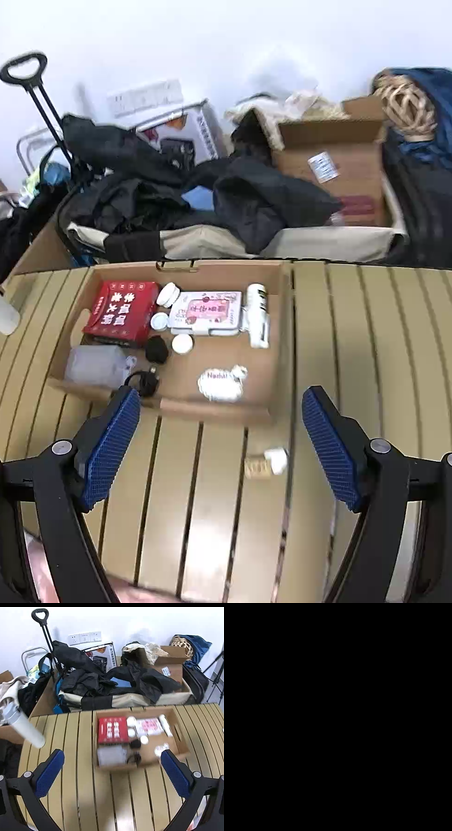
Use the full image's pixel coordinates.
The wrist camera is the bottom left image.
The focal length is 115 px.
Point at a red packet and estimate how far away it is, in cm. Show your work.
Location: (113, 728)
Endpoints: (97, 730), (127, 729)
Apparent span = sqrt((127 - 97)^2 + (730 - 729)^2) = 30 px
True span: about 10.6 cm
Distance = focal length * true span / apparent span = 115 * 10.6 / 30 = 40.6 cm
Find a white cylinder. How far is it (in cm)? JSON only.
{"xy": [27, 730], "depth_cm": 32.0}
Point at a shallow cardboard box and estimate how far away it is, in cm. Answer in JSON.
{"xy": [180, 732], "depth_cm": 36.9}
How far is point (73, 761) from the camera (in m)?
0.376
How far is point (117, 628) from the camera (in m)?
0.650
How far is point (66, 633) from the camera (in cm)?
64.6
